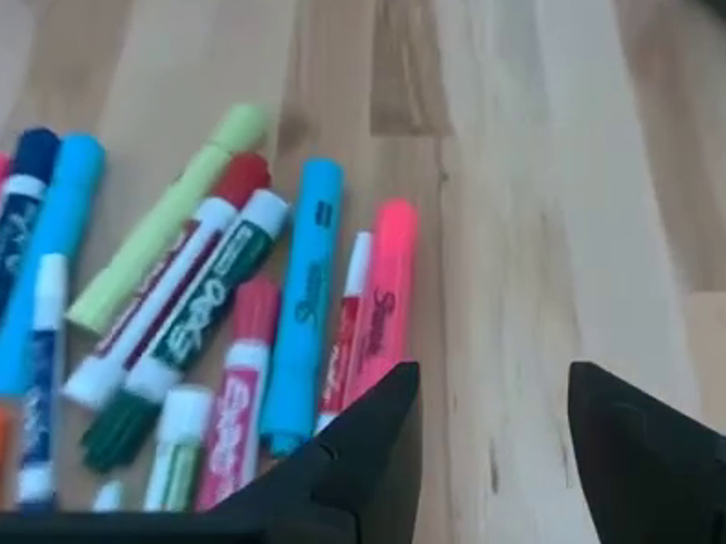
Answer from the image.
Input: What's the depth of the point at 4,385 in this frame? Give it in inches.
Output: The camera is 9.0 in from the point at 4,385.
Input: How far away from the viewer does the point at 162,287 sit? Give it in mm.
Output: Looks like 240 mm.
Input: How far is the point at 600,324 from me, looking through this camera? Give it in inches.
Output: The point at 600,324 sits about 9.1 in away.
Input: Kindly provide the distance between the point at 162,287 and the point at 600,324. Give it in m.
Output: It's about 0.173 m.
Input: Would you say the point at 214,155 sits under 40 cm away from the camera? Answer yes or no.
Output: yes
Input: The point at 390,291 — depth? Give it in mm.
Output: Estimated at 231 mm.
